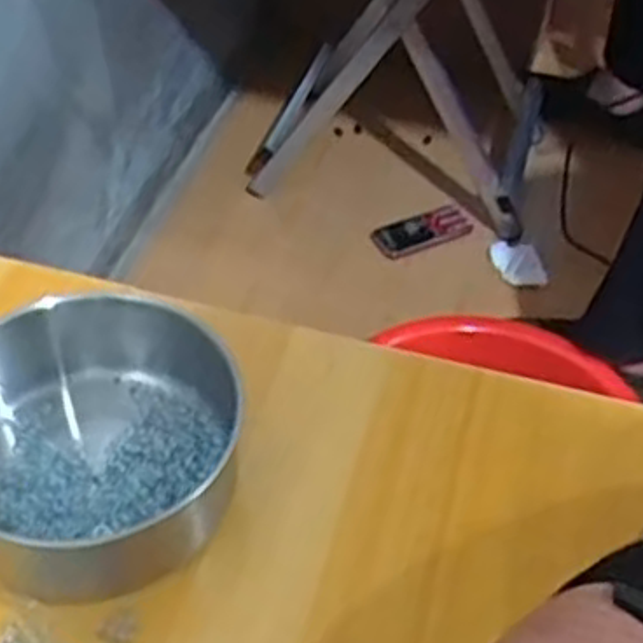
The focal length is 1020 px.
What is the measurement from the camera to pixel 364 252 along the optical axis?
51.55 inches

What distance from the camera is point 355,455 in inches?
18.84

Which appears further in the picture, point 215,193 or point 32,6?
point 215,193

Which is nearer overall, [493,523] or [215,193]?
[493,523]

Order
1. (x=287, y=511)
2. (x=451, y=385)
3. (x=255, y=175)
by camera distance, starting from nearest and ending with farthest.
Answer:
(x=287, y=511), (x=451, y=385), (x=255, y=175)

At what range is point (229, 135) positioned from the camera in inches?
62.64

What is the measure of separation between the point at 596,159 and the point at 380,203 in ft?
1.09

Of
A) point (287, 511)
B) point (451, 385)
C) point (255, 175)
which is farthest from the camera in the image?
point (255, 175)

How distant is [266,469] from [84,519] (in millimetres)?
89

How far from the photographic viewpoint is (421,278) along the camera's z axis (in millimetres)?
1298

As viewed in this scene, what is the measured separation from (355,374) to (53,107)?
0.66m

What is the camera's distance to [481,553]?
1.491 feet

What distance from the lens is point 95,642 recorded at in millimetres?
419

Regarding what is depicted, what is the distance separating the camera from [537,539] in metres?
0.46

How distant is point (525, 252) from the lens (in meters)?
1.30

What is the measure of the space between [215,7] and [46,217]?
1.944 ft

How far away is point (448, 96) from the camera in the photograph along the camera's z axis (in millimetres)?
1286

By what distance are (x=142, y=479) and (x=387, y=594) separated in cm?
11.8

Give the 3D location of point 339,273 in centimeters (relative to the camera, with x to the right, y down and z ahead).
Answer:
(2.2, -5.8, 121.8)

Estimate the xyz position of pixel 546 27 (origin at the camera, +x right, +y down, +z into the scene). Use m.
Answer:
(0.376, -0.493, 1.678)

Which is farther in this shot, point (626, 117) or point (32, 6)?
point (626, 117)

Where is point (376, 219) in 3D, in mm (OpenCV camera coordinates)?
(84, -157, 1544)

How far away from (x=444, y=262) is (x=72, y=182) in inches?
19.25
